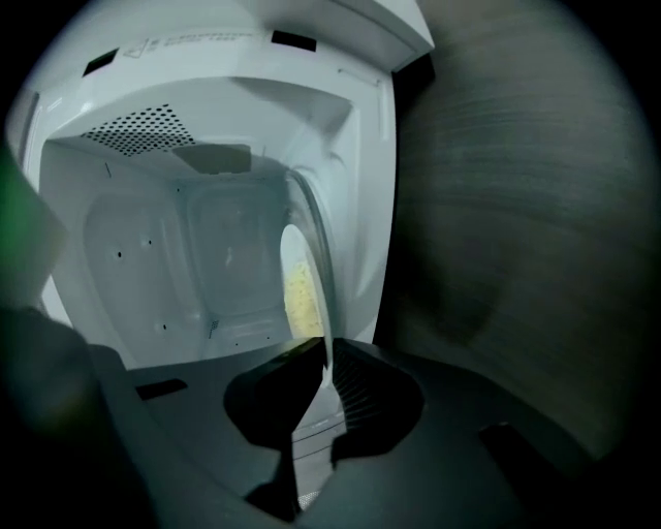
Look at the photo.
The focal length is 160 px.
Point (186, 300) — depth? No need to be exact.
roughly 25 centimeters
